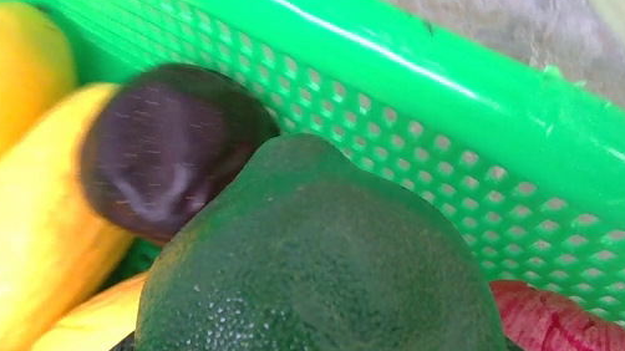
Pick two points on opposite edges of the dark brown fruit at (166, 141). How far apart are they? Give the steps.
Actual size ≈ 5.6 cm
Edges: (96, 211), (231, 79)
Size in the image = √((231 − 96)² + (211 − 79)²) = 189 px
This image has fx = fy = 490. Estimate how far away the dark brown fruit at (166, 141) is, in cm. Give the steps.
Depth = focal length × actual size ÷ size in the image = 490 × 5.6 ÷ 189 = 14.5 cm
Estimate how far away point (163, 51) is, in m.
0.174
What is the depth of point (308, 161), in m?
0.089
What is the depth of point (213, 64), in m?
0.155
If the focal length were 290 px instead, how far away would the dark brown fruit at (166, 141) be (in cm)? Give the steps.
Depth = focal length × actual size ÷ size in the image = 290 × 5.6 ÷ 189 = 8.6 cm
